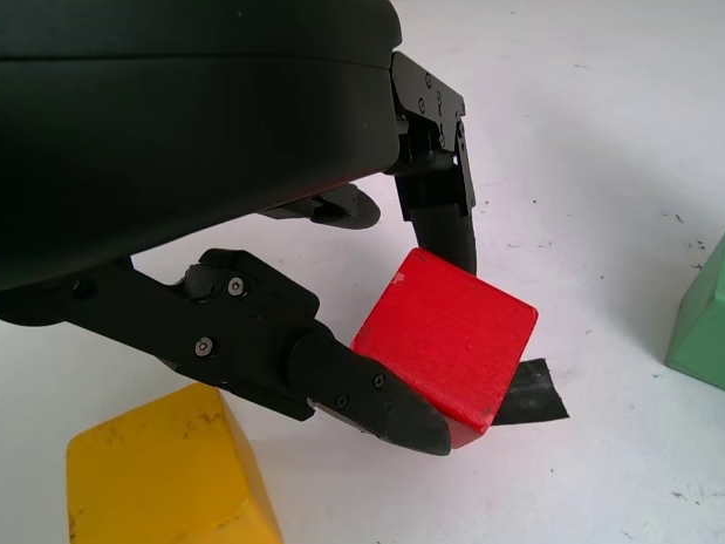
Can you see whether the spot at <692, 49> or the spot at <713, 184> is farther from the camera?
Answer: the spot at <692, 49>
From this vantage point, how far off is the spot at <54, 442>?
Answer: roughly 7 inches
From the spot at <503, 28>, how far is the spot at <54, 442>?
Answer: roughly 19 inches
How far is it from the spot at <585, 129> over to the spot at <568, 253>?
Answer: roughly 5 inches
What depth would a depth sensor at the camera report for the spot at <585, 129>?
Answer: roughly 13 inches
